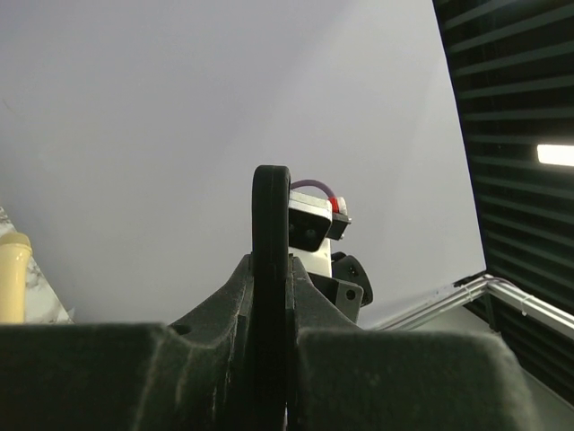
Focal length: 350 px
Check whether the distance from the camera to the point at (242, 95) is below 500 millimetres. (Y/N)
N

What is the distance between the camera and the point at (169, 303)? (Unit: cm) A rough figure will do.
78 centimetres

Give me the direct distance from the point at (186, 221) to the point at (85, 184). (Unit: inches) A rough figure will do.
8 inches

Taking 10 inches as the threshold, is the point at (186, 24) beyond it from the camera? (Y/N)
Y

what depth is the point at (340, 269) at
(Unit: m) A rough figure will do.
0.36 metres

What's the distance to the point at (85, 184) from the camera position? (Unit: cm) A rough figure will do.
69 centimetres

